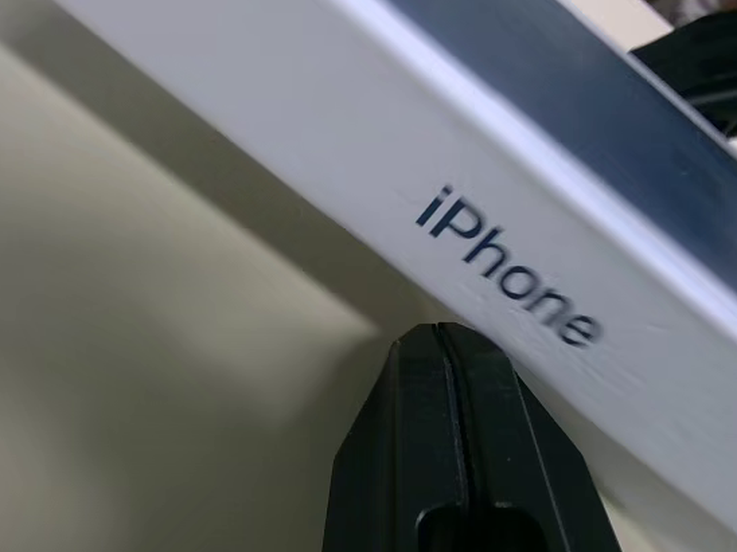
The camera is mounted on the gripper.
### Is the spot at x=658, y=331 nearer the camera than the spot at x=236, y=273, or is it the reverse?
the spot at x=658, y=331

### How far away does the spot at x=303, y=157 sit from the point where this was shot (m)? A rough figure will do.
0.08 m

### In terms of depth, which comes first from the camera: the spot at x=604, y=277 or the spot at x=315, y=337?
the spot at x=604, y=277

